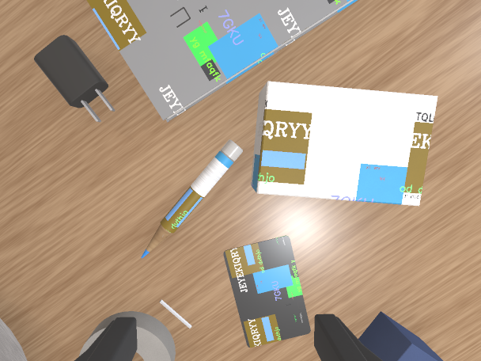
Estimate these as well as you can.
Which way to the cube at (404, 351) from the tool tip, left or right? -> Right
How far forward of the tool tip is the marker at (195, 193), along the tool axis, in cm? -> About 9.8 centimetres
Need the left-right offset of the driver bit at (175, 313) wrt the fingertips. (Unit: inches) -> 1.6 inches to the left
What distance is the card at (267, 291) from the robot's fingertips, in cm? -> About 12.3 centimetres
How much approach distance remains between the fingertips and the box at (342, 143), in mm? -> About 66 millimetres
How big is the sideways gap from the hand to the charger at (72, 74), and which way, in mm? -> 100 millimetres to the left
